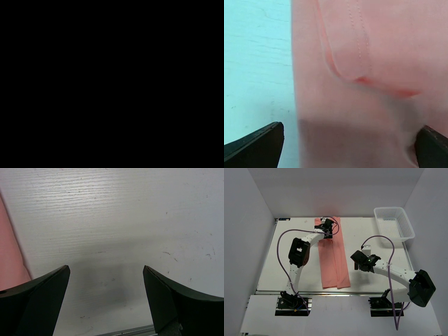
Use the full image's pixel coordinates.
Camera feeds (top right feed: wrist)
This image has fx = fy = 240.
Prompt: fingers to the t-shirt at (438, 28) how far
Options: 9.0 cm | 5.4 cm | 3.3 cm
Response: 9.0 cm

Prompt: Forward distance along the approach axis, fingertips to the stitched hem at (349, 35)?
Options: 5.9 cm | 9.4 cm | 3.7 cm | 2.3 cm
Response: 5.9 cm

